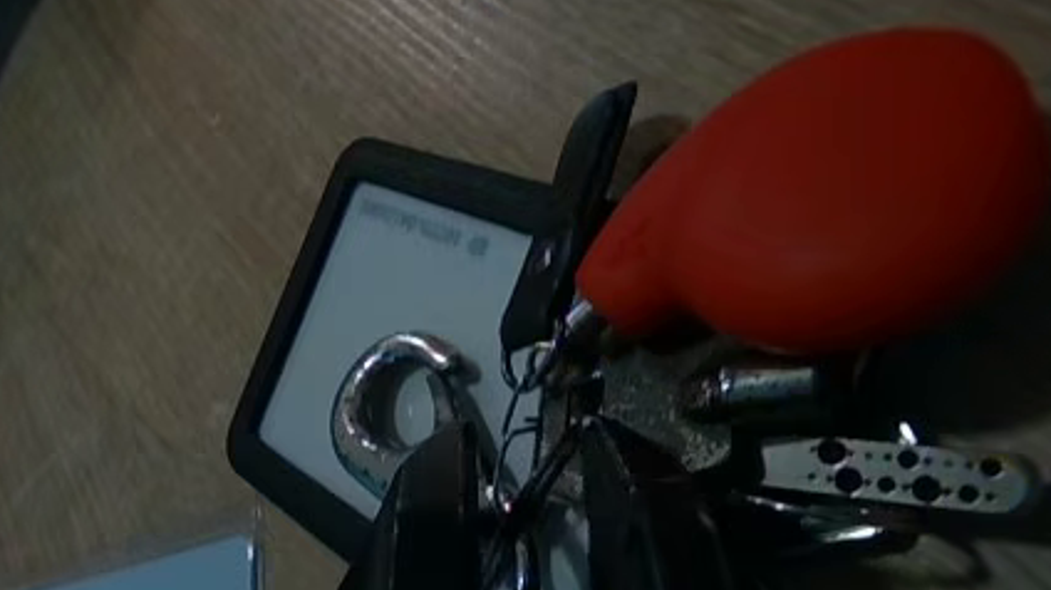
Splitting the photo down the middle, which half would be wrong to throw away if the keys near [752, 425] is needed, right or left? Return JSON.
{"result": "right"}
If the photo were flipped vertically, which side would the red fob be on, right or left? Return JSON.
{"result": "right"}
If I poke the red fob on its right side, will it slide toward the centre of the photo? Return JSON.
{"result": "yes"}
